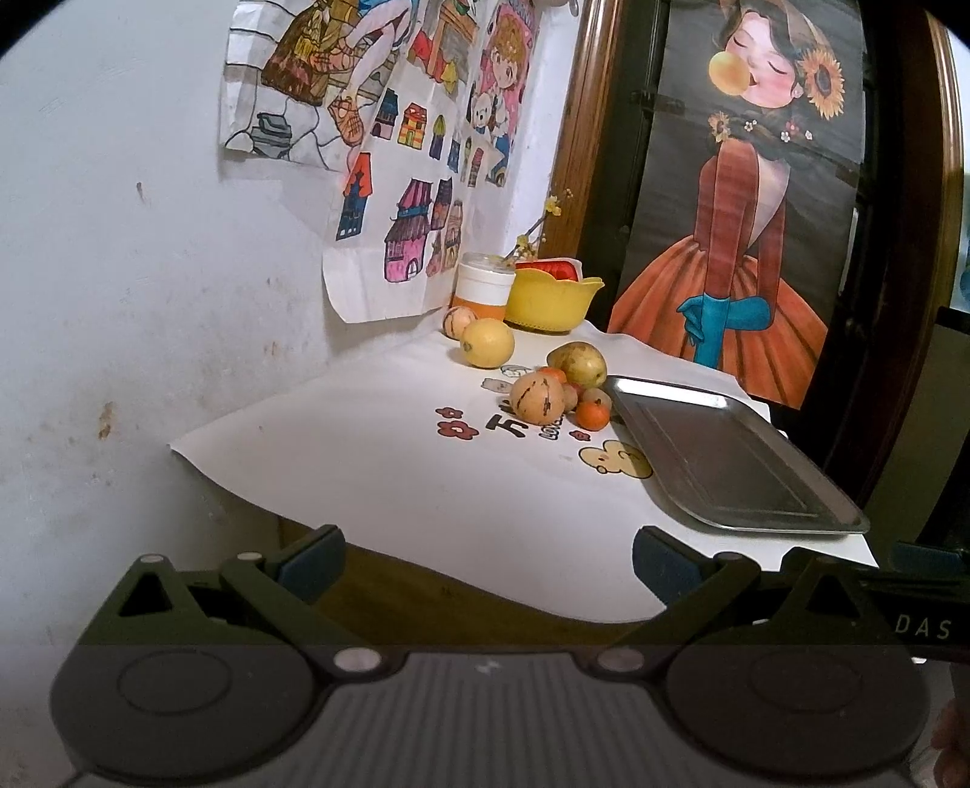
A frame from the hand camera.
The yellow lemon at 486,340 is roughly 0.06 m across.
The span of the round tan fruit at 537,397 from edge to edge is 0.04 m.
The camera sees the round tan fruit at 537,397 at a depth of 0.35 m.
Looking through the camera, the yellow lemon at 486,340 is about 0.46 m away.
